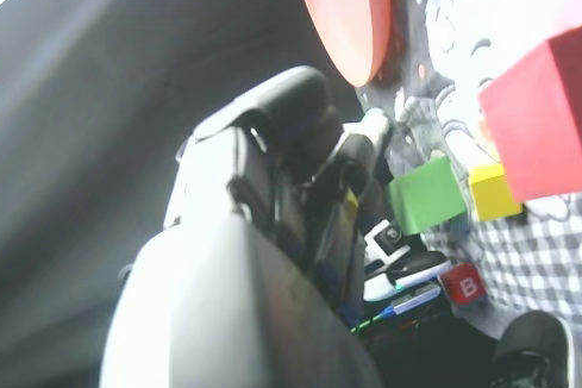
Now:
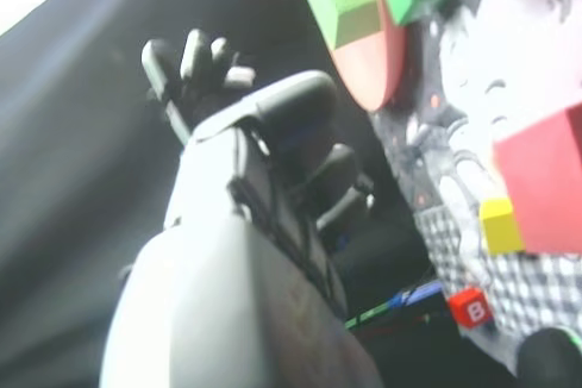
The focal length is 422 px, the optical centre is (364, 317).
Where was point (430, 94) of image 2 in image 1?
[416, 64]
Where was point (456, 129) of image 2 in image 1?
[443, 98]
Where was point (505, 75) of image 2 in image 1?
[490, 33]
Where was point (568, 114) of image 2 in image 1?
[550, 44]
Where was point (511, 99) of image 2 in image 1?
[496, 57]
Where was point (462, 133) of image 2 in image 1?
[449, 102]
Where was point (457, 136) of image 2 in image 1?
[445, 105]
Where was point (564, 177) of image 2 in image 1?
[548, 113]
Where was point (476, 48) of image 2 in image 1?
[461, 9]
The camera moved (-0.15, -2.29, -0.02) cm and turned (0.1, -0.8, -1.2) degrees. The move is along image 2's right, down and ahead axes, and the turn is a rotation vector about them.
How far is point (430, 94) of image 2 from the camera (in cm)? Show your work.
Match in image 1: (416, 64)
Lens distortion: too large to triangulate
Estimated depth ≈ 32.0 cm
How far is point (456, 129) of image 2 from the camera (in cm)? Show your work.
Match in image 1: (443, 98)
Lens distortion: too large to triangulate
Estimated depth ≈ 31.0 cm
